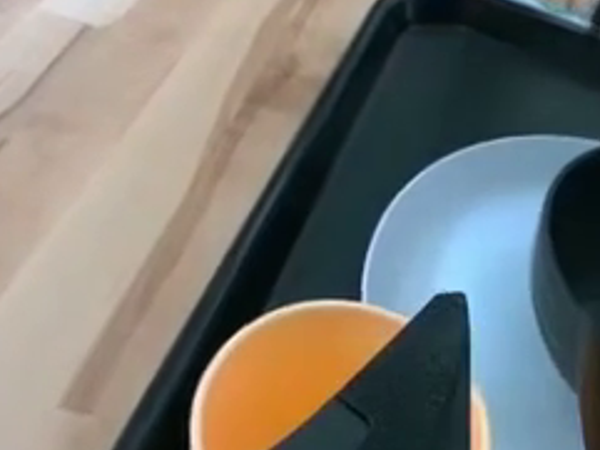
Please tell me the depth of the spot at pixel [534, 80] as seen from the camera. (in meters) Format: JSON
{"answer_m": 0.521}

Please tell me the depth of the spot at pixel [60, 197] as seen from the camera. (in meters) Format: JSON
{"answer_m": 0.403}

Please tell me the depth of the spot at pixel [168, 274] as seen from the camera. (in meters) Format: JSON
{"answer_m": 0.382}

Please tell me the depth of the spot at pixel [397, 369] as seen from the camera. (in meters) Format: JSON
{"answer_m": 0.081}

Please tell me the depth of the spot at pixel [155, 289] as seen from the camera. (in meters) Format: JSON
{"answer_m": 0.377}

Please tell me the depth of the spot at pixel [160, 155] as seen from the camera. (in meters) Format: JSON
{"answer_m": 0.430}

